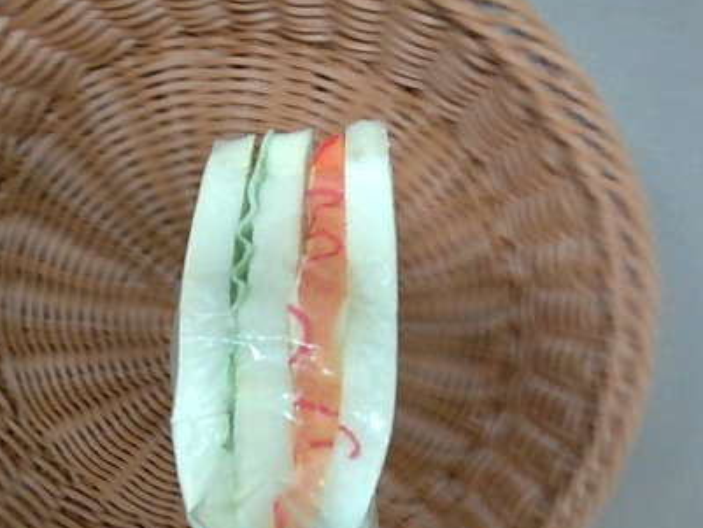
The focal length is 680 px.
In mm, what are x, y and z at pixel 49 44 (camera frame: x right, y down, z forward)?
(-104, -75, 238)

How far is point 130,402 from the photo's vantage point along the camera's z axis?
0.281 meters

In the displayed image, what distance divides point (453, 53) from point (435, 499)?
17.8 centimetres

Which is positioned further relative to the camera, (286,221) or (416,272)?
(416,272)

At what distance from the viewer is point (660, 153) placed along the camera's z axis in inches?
10.94

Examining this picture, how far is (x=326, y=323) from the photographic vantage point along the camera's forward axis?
0.138 m

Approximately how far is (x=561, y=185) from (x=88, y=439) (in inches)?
8.48

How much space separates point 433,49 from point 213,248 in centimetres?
12.4

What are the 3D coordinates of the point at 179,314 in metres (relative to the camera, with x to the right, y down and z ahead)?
(-0.035, 0.011, 0.138)

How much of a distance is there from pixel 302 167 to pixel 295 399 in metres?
0.055

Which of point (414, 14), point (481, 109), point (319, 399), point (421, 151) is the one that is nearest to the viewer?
point (319, 399)

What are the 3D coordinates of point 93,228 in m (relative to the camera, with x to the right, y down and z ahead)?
(-0.102, -0.014, 0.267)

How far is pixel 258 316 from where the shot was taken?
13.8 cm

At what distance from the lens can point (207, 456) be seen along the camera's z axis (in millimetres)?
127

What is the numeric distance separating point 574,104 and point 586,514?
0.470 ft

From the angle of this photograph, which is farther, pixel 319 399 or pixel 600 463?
pixel 600 463

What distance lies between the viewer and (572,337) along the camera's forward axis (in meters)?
0.248

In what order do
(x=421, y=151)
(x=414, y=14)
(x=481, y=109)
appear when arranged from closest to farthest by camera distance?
1. (x=414, y=14)
2. (x=481, y=109)
3. (x=421, y=151)

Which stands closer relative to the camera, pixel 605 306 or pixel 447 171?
pixel 605 306

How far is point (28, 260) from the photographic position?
27.1 centimetres

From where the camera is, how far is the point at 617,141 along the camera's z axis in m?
0.219

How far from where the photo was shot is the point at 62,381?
27.8 centimetres

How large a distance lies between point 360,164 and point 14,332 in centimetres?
19.1
